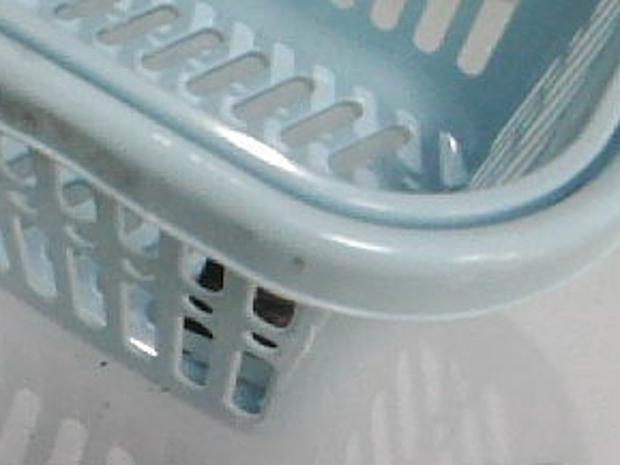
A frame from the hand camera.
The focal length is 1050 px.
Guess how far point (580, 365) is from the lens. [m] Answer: approximately 0.397 meters
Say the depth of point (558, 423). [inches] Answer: approximately 15.1 inches
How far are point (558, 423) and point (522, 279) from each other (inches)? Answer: approximately 7.9 inches
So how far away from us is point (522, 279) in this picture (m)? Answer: approximately 0.197 meters
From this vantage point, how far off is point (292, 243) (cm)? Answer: approximately 18.6 centimeters
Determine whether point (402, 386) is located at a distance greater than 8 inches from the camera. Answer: yes
